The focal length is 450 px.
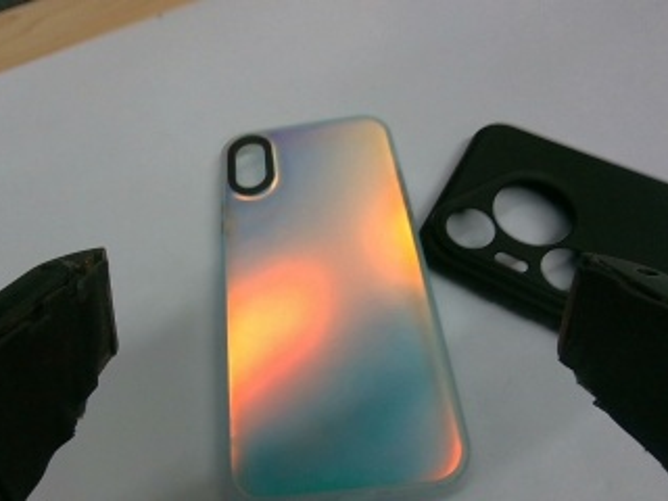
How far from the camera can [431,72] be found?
0.754 feet

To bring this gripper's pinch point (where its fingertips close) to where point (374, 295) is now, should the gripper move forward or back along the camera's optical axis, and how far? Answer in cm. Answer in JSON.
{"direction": "forward", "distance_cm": 4.9}

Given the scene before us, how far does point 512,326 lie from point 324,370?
0.07 m

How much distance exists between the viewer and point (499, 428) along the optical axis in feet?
0.50

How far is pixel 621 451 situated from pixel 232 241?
0.15 meters

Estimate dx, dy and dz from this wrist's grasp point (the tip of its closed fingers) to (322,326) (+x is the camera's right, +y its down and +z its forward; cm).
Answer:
(-0.4, 1.9, 4.3)

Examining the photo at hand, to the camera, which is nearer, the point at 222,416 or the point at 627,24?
the point at 222,416

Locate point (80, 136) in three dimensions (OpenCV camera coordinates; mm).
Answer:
(-123, -55, 209)

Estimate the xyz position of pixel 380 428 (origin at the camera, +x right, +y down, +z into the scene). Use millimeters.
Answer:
(14, 56, 143)

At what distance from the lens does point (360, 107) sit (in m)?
0.22

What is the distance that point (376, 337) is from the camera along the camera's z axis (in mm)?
157

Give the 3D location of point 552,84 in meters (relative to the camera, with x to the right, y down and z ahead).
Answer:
(0.103, -0.079, 0.225)

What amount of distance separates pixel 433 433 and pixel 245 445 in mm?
59

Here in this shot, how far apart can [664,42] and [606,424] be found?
0.20 meters

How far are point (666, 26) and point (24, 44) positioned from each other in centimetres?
36.3

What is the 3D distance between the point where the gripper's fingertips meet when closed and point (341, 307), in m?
0.05

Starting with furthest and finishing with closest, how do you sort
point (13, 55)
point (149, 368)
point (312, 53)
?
point (13, 55) > point (312, 53) > point (149, 368)

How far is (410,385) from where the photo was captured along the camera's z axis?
0.15 meters

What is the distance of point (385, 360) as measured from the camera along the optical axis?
0.15 meters

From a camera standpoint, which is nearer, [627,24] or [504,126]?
[504,126]

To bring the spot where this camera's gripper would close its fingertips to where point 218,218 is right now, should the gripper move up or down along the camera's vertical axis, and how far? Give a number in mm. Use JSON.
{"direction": "up", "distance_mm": 21}

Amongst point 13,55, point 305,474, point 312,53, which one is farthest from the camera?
point 13,55

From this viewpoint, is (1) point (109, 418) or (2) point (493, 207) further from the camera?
(2) point (493, 207)

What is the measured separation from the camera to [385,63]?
233 millimetres

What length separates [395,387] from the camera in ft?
0.49

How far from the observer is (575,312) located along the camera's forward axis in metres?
0.09

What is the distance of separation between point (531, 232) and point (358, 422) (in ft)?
0.31
